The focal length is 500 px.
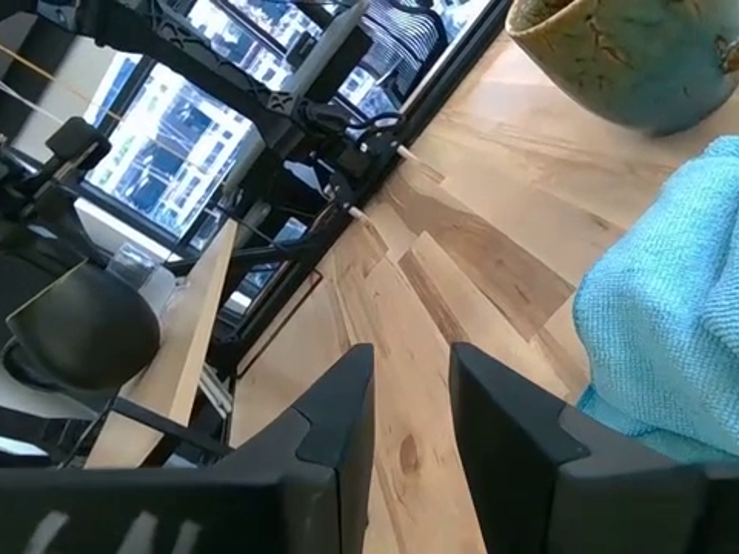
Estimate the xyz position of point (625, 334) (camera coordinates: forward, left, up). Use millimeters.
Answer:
(197, -101, -23)

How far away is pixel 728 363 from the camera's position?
16.3cm

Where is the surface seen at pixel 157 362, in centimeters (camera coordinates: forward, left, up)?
(42.0, 17.9, -7.2)

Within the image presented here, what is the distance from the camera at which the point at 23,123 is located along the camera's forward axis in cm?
309.5

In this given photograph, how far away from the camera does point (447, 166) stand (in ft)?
1.82

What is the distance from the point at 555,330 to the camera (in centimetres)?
29.1

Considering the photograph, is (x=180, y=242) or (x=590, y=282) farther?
(x=180, y=242)

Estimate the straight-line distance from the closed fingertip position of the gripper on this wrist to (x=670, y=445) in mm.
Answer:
145

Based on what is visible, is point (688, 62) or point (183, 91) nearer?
point (688, 62)

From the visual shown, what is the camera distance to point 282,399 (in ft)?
1.86

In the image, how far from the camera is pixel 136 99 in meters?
3.21

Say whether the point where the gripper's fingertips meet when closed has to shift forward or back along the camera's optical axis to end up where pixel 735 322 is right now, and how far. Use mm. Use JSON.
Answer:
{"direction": "forward", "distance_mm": 48}

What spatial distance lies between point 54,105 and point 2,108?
0.984 feet

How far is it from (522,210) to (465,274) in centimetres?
6.7

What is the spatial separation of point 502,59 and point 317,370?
43.0 centimetres

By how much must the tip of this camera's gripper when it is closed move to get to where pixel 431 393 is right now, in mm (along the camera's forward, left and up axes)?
(243, -33, -63)

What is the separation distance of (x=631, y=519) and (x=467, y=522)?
0.25 metres

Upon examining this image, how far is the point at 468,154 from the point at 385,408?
0.28 m

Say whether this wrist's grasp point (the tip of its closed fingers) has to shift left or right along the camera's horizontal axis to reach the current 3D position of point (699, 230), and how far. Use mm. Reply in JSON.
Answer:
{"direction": "right", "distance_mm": 117}

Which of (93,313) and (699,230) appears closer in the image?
(699,230)

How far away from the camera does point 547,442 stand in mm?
64

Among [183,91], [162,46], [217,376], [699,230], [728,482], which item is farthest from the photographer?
[183,91]

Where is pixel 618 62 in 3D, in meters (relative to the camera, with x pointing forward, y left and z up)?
(0.257, -0.129, 0.111)

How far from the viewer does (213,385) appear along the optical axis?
708mm

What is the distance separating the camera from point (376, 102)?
2662 mm

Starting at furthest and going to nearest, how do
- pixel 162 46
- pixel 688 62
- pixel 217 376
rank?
pixel 217 376 → pixel 162 46 → pixel 688 62

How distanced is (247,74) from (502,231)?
0.41 metres
